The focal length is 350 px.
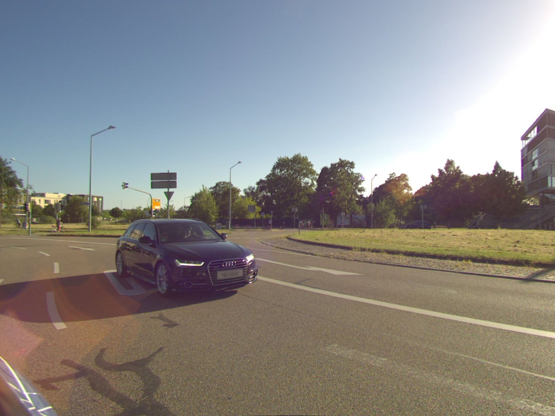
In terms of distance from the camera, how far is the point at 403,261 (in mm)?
10685

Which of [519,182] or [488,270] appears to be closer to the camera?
[488,270]

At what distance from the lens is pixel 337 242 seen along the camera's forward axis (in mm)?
18008

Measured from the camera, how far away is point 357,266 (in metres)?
10.4

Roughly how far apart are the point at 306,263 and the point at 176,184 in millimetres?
18227

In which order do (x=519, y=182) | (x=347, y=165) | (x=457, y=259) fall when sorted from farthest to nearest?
1. (x=347, y=165)
2. (x=519, y=182)
3. (x=457, y=259)

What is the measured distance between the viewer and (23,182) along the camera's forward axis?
5666 cm

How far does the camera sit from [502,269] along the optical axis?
28.6 ft

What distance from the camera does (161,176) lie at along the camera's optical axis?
27037 mm

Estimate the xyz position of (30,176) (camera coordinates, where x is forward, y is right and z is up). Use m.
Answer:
(54.19, -37.55, 4.70)

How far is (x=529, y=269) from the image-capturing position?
28.3ft

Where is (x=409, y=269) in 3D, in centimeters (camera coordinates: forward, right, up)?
(956, 372, -167)

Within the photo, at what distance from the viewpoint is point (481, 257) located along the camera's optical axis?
10.3 metres

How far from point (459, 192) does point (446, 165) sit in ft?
20.6

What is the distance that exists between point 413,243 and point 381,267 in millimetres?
7048

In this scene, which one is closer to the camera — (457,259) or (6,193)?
(457,259)

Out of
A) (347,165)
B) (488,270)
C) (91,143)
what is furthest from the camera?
(347,165)

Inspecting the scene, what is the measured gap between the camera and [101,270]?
34.3 feet

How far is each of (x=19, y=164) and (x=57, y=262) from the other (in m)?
50.3

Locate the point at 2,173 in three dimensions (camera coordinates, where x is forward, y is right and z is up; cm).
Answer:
(5268, -4039, 493)

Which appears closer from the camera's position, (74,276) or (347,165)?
(74,276)

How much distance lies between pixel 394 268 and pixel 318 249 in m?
5.89

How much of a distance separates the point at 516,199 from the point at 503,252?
2340 inches
